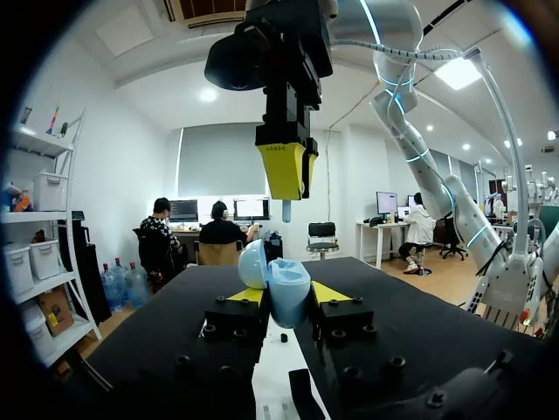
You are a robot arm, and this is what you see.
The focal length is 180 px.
**Tell me the distance between the camera and the spot at pixel column 280, row 330. [metres] Use a full sentence.**
The distance between the camera and the spot at pixel column 280, row 330 comes out to 0.27 metres.

**What's the as-the-crow-flies distance from the spot at pixel column 292, row 91 to the spot at pixel column 280, row 330? [metres] Use a full sentence.**
The 3D distance between the spot at pixel column 292, row 91 and the spot at pixel column 280, row 330 comes to 0.32 metres.

**Which of the two, the spot at pixel column 345, row 136 or the spot at pixel column 388, row 269, is further from the camera? Use a full sentence.**
In this photo, of the spot at pixel column 345, row 136 and the spot at pixel column 388, row 269, the more distant one is the spot at pixel column 345, row 136.

**the spot at pixel column 292, row 91 vs the spot at pixel column 180, row 254, which is further away
Use a full sentence.**
For the spot at pixel column 292, row 91 versus the spot at pixel column 180, row 254, the deeper object is the spot at pixel column 180, row 254.

**From where this photo was taken, how far away is the spot at pixel column 374, row 199? [metres] Use a full sentence.**
The distance between the lens and the spot at pixel column 374, row 199 is 2.88 metres.

**How far away does the spot at pixel column 212, row 101 sit from the point where this was shot? [metres] Use a full sentence.**
Seen from the camera, the spot at pixel column 212, row 101 lies at a depth of 2.03 metres.

**Now find how far the spot at pixel column 374, row 199 is from the spot at pixel column 345, row 136. [metres] Use a full sentence.**
The spot at pixel column 374, row 199 lies at a distance from the spot at pixel column 345, row 136 of about 1.20 metres.

